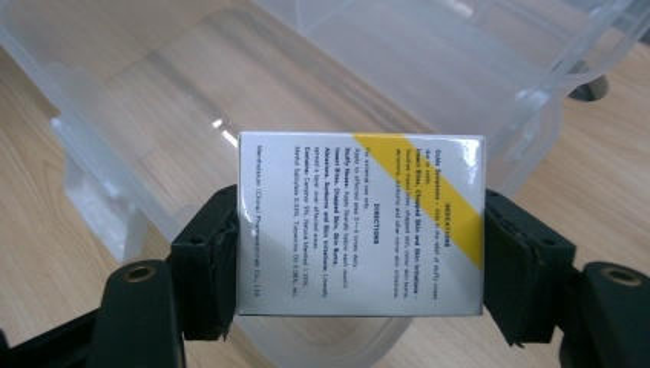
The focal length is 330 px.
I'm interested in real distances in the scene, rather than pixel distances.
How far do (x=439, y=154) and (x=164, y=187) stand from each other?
0.771 ft

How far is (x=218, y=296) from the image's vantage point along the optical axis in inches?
2.70

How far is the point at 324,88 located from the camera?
0.299 m

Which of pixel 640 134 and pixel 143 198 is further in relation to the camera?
pixel 640 134

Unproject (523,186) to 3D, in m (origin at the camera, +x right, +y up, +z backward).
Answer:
(0.157, -0.002, -0.262)

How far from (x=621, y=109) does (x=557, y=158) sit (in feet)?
0.285

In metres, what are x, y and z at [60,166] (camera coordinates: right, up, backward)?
(-0.215, 0.014, -0.270)

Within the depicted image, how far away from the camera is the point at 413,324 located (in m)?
0.219

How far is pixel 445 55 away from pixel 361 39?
3.24 inches

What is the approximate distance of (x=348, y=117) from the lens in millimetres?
286

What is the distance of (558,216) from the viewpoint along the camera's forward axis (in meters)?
0.251

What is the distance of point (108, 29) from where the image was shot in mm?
333

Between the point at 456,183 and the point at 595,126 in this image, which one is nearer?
the point at 456,183

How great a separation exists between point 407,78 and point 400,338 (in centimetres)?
21.6

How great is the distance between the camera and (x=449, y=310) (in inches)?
3.20

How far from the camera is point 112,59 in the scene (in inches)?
12.47

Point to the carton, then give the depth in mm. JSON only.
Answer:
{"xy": [361, 190], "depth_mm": 82}

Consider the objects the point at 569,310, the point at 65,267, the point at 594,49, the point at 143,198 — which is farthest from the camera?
the point at 594,49
